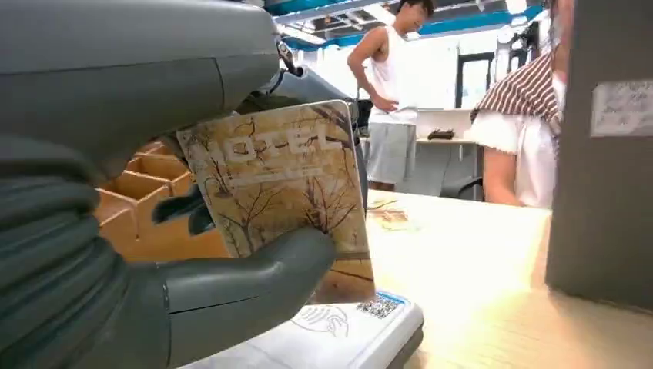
Q: What's the z-distance of point <557, 76> from the camera? Answer in a sentence.
A: The camera is 79.6 cm from point <557, 76>.
